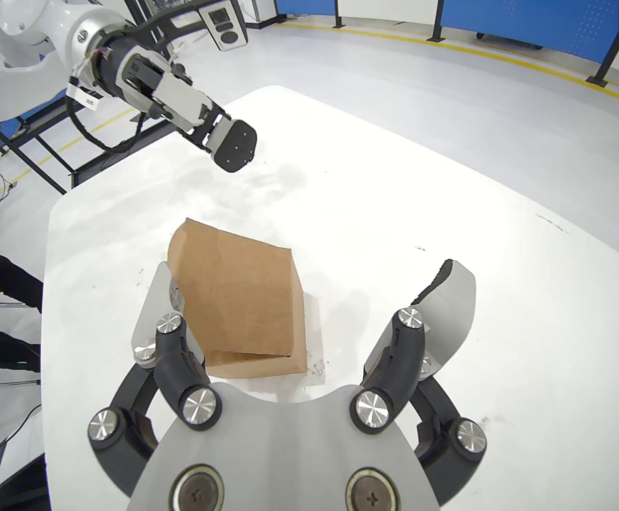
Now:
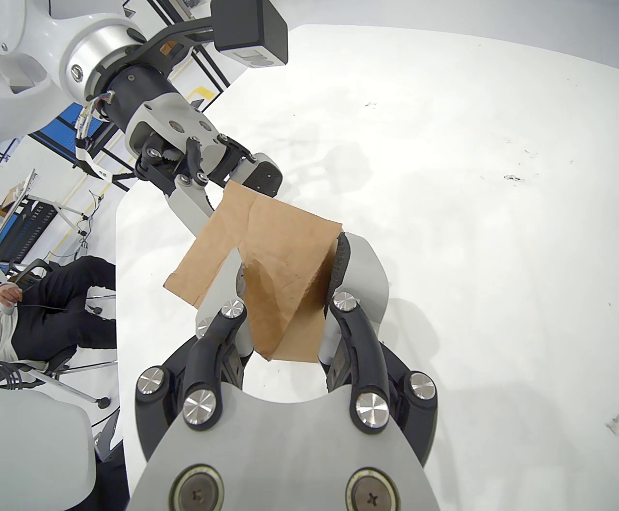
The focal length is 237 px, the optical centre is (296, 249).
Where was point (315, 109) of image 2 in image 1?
[286, 161]
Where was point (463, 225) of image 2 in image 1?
[390, 277]
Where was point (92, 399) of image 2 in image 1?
out of view
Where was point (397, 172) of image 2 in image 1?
[348, 229]
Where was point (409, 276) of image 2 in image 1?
[351, 311]
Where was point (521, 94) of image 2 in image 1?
[435, 190]
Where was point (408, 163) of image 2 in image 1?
[356, 223]
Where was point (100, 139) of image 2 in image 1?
[37, 126]
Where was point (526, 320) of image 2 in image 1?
hidden
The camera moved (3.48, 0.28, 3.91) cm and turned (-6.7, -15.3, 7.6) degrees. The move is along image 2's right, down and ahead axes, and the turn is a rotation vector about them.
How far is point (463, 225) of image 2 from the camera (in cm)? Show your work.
Match in image 1: (390, 277)
Lens distortion: too large to triangulate
Estimated depth ≈ 16.8 cm
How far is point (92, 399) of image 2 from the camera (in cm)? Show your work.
Match in image 1: out of view, so can't triangulate
Estimated depth ≈ 103.5 cm
